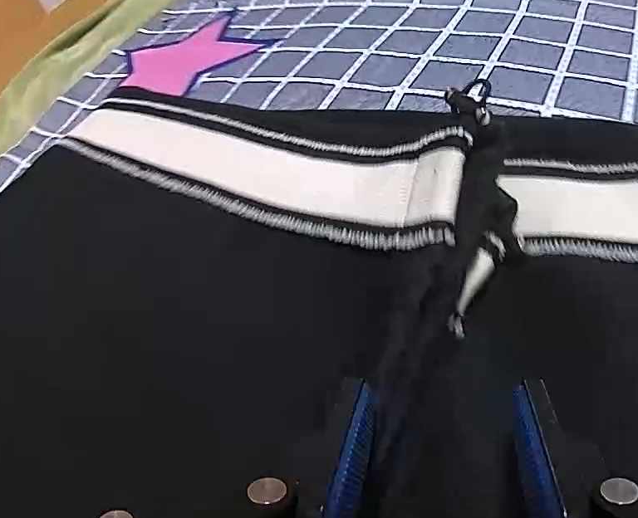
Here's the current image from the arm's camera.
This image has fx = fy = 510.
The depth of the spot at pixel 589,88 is 24 cm.
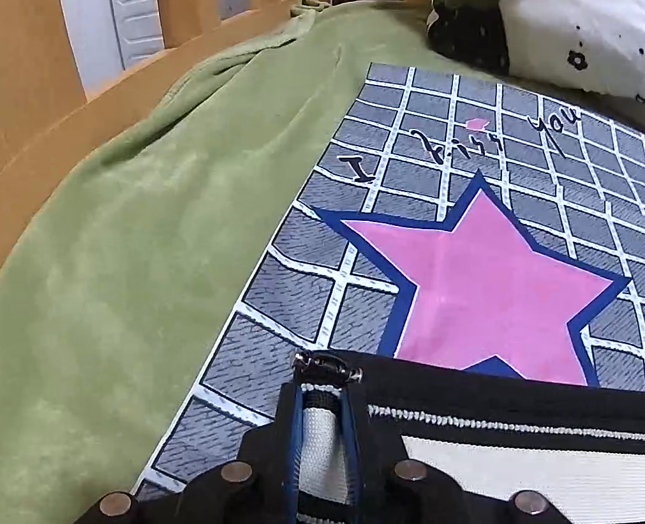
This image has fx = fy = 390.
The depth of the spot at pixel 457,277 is 19 cm.
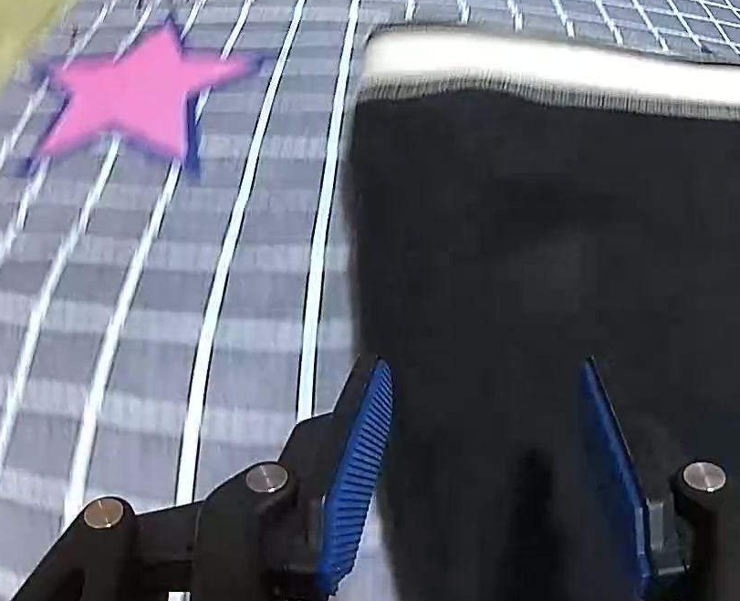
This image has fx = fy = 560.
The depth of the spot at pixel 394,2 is 39 cm.
